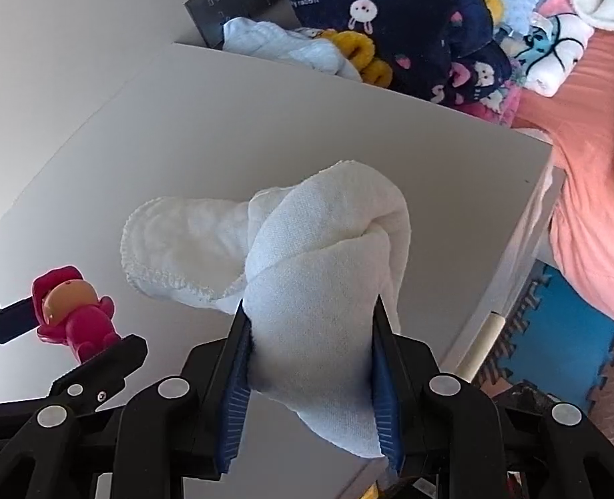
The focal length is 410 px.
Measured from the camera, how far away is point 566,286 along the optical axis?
884 mm

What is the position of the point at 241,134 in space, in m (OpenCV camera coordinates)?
(-0.058, -0.101, 0.349)

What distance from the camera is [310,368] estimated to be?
0.104 metres

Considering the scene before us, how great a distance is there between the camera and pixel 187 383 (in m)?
0.083

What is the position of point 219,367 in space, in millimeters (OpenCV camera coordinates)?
(-20, 27, 90)

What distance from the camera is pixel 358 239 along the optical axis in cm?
11.4

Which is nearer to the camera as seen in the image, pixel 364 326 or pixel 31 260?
pixel 364 326

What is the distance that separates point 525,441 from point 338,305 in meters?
0.058

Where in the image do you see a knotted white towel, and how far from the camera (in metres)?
(311, 253), 0.113 metres

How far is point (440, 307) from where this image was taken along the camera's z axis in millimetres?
223

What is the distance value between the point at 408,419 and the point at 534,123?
664 millimetres

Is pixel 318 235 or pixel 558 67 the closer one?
pixel 318 235

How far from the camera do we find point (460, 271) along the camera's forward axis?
0.753 ft

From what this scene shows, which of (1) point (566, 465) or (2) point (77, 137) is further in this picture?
(2) point (77, 137)

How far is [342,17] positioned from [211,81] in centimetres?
21.2

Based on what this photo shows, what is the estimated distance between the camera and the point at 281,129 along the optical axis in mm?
336

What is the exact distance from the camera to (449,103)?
0.480 metres

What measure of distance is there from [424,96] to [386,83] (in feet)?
0.172
